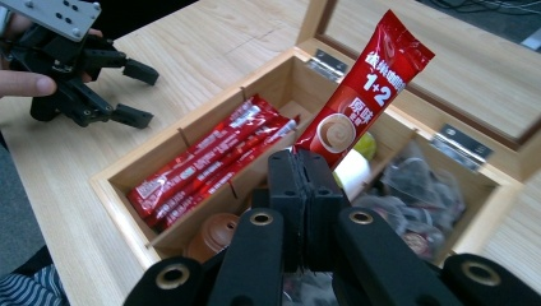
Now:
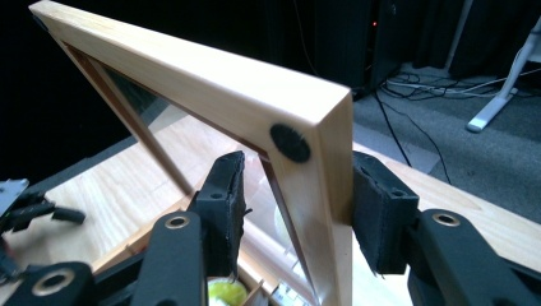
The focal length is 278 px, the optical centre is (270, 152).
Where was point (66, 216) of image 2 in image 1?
[139, 71]
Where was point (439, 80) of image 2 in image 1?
out of view
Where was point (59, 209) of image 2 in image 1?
[131, 61]
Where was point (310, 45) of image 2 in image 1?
out of view
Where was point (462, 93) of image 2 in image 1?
[520, 8]
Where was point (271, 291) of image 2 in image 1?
[428, 138]
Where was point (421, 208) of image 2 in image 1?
out of view
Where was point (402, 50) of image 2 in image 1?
out of view
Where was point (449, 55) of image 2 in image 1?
out of view
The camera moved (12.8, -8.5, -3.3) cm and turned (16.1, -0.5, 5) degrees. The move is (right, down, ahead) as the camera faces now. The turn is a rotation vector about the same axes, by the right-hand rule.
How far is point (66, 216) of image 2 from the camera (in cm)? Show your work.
Match in image 1: (139, 71)
Lens distortion: small
With the camera's turn undone = (139, 71) rotated by (-16.1, 0.5, -5) degrees = (143, 162)
Shift in x = 143 - 66 = 77 px
Pixels from centre = 143 - 270 = -127 px
Depth = (focal length * move right - pixels from centre * move ahead) / shift = (278 * 12.8 - (-127) * (-3.3)) / 77 = (3558.4 - 419.1) / 77 = 3139.3 / 77 = 40.8 cm
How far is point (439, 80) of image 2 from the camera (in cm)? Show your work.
Match in image 1: out of view, so can't triangulate
Estimated depth ≈ 181.6 cm
